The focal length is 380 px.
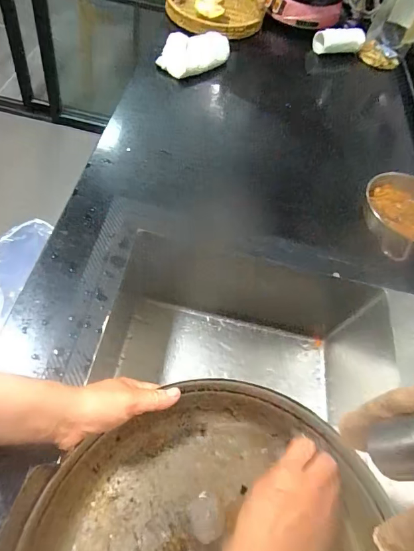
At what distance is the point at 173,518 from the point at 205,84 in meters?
0.69

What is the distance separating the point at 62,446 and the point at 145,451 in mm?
99

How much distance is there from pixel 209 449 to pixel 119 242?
0.27 meters

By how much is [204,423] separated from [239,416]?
0.04 metres

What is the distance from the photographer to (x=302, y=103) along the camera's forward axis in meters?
0.92

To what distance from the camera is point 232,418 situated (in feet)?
1.48

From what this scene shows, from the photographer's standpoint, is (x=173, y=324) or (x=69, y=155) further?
(x=69, y=155)

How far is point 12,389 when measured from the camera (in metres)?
0.33

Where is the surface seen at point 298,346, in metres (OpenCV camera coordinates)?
(0.151, 0.114, 0.673)

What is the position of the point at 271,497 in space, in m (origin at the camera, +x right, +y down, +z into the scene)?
(0.057, 0.203, 0.386)

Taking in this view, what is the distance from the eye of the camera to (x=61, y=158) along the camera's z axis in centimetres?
174.1

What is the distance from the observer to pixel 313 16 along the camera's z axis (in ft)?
2.75

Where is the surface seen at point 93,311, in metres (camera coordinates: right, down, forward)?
(-0.135, 0.041, 0.455)

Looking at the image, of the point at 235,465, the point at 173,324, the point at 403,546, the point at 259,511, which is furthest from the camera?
the point at 173,324

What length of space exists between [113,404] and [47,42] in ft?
4.95

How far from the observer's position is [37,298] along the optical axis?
452 mm

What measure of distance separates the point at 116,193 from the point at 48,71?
1.23m

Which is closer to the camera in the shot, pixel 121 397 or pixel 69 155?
pixel 121 397

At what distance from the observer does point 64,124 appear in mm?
1586

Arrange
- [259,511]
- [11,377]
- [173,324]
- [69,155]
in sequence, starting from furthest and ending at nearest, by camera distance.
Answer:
[69,155] → [173,324] → [259,511] → [11,377]

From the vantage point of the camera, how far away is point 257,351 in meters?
0.66

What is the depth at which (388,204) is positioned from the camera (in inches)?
23.02

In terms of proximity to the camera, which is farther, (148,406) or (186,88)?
(186,88)
